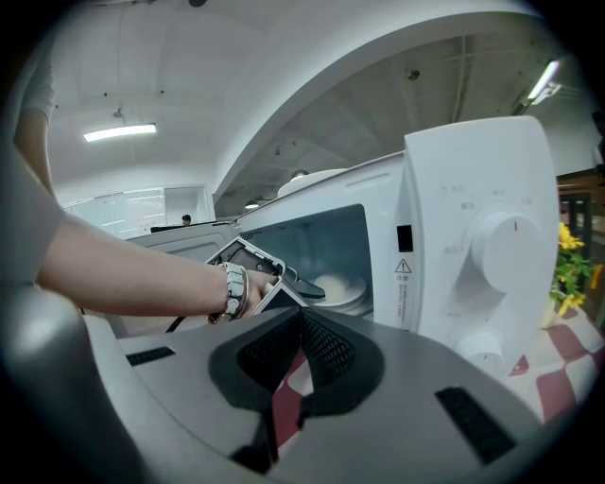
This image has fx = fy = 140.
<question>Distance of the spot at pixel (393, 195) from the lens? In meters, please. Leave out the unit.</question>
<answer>0.104</answer>
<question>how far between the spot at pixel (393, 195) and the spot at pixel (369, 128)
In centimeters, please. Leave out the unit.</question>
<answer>420.8</answer>
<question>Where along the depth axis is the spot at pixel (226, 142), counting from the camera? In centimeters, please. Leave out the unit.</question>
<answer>203.8</answer>
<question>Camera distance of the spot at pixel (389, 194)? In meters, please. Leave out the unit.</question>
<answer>0.106</answer>
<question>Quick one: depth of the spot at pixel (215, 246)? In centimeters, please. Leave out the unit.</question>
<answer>28.1</answer>
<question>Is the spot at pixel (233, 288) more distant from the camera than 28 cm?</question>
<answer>No.</answer>
